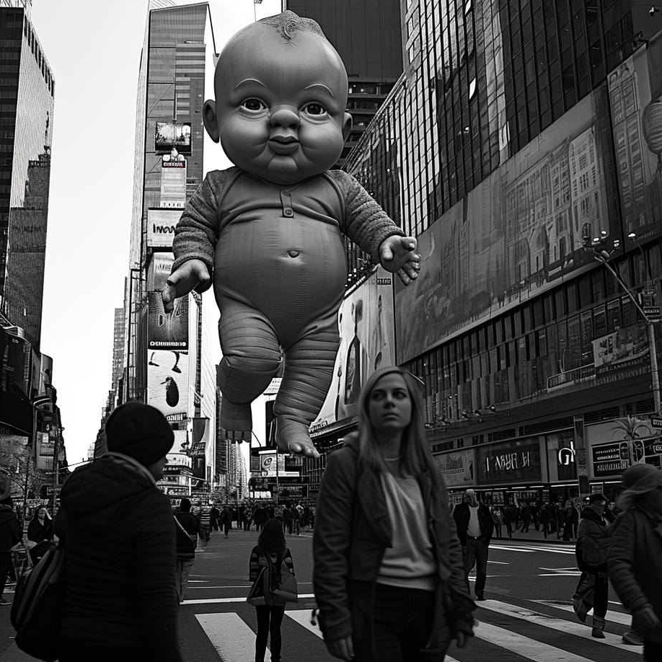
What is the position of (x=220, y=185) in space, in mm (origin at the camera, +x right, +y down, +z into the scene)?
(-664, -871, 5076)

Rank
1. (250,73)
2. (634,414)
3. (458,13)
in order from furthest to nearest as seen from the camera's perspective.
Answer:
(458,13) > (634,414) > (250,73)

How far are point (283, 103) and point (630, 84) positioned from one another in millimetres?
27625

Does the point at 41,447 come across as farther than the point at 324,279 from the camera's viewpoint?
Yes

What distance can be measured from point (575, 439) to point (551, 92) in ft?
47.1

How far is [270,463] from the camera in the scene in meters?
50.6

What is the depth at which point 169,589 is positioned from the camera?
2.54m

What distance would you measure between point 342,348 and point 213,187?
2202 inches

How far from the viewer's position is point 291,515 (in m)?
38.5

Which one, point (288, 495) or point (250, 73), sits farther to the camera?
point (288, 495)

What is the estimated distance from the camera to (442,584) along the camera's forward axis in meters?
2.99

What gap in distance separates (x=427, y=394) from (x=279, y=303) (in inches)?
1811

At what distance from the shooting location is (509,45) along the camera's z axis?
3949cm

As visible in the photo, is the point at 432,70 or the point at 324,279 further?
the point at 432,70

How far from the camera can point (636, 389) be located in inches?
1129

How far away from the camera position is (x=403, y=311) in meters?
53.7

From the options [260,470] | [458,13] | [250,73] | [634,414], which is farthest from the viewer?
[260,470]

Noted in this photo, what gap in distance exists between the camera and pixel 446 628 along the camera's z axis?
9.72ft

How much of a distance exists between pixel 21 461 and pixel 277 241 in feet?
247

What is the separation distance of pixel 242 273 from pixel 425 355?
154 ft

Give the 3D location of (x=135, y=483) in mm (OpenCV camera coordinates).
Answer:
(-608, 473, 2634)

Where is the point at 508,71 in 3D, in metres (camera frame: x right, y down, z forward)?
(8.26, -12.05, 39.37)

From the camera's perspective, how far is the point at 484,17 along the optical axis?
42713 millimetres
